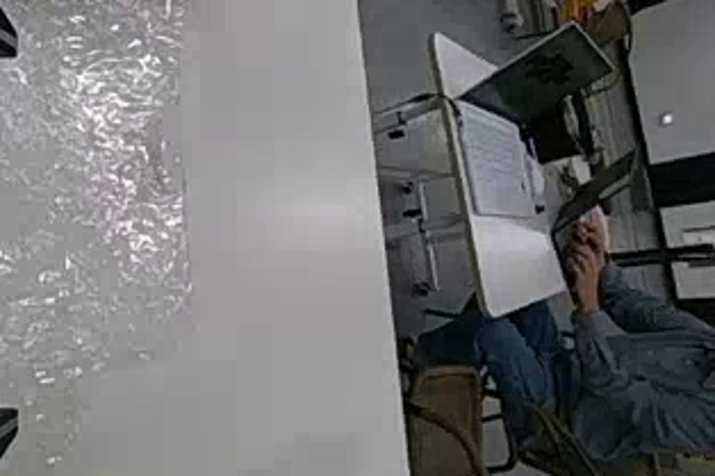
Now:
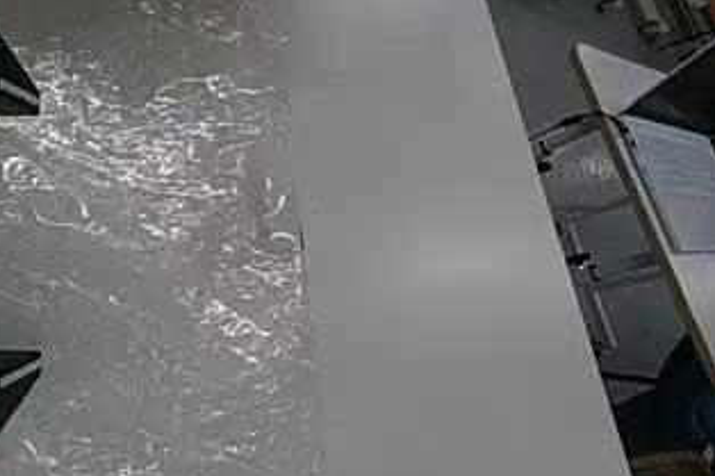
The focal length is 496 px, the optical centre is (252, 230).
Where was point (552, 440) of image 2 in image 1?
[347, 333]
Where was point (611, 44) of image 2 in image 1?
[476, 28]
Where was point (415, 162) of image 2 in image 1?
[279, 128]
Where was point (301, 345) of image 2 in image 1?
[180, 253]
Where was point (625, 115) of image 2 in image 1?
[459, 99]
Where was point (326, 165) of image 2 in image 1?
[211, 123]
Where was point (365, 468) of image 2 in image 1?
[217, 338]
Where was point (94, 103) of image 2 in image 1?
[37, 60]
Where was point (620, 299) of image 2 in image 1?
[449, 251]
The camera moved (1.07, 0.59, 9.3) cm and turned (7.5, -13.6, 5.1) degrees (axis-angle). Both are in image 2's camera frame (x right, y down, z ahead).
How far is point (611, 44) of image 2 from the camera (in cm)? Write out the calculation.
In image 1: (476, 28)
Lens distortion: small
Corrected for the turn = (476, 28) rotated by (-7.5, 13.6, -5.1) degrees = (602, 51)
Disparity in x = 602 - 611 = -9 px, too small to triangulate
Depth by eye ≈ 295.3 cm
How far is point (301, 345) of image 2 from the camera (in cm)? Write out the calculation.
In image 1: (180, 253)
Lens distortion: small
Corrected for the turn = (180, 253) rotated by (-7.5, 13.6, -5.1) degrees = (303, 320)
Disparity in y = 320 - 345 = -25 px
Pixels from centre = 320 - 230 = 90 px
Depth = (focal length * move down - pixels from centre * move ahead) / disparity = (496 * 0.59 - 90 * 9.3) / (-25) = (292.64 - 837) / (-25) = -544.36 / (-25) = 21.8 cm
